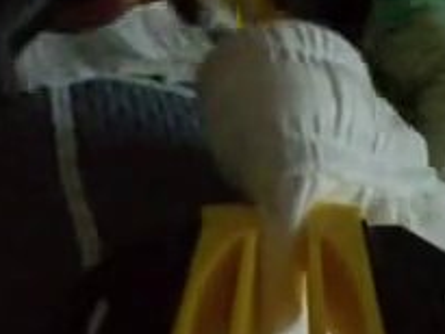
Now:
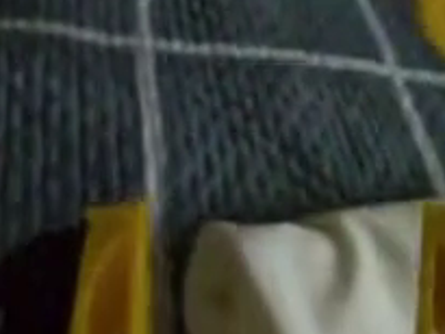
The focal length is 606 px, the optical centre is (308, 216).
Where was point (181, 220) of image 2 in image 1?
out of view
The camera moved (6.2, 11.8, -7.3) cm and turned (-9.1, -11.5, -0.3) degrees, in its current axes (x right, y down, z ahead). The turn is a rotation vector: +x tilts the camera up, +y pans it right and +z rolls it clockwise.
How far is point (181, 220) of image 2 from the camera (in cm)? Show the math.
In image 1: out of view, so can't triangulate
Estimated depth ~ 27.0 cm
